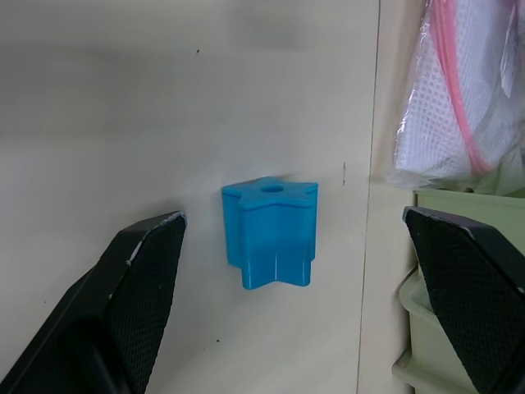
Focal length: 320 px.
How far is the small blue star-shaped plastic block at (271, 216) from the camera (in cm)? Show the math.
True size ~ 3.7 cm
Edge pixels: (269, 177), (275, 281)
Size in the image = sqrt((275 - 269)**2 + (281 - 177)**2) = 104 px
Distance = focal length * true size / size in the image = 320 * 3.7 / 104 = 11.4 cm
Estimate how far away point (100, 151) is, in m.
0.086
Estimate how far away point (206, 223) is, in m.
0.113
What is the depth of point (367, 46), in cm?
16.6
